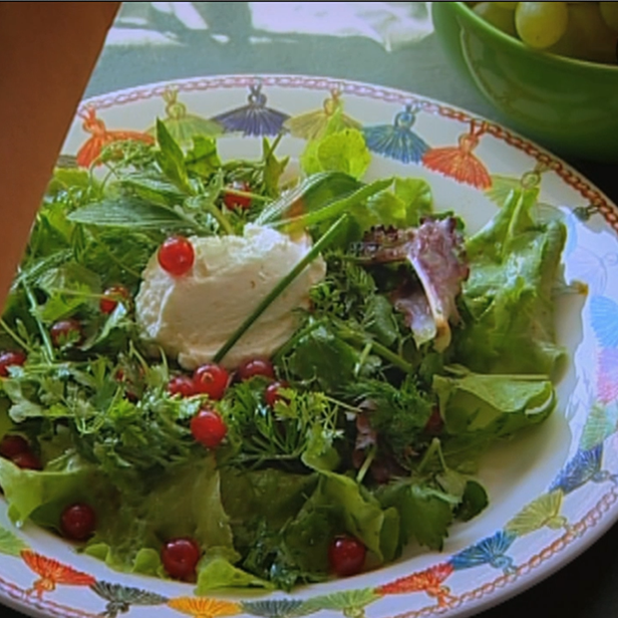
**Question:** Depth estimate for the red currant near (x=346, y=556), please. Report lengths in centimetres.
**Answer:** Estimated at 55.1 cm.

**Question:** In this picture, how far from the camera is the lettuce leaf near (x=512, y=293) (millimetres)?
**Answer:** The camera is 614 mm from the lettuce leaf near (x=512, y=293).

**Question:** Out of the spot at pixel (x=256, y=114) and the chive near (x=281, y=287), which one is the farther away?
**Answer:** Farther: the spot at pixel (x=256, y=114)

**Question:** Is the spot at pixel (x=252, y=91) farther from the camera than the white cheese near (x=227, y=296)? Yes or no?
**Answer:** yes

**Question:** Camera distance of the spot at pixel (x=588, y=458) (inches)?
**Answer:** The spot at pixel (x=588, y=458) sits about 22.3 in away.

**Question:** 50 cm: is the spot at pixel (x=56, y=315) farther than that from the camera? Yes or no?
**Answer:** yes

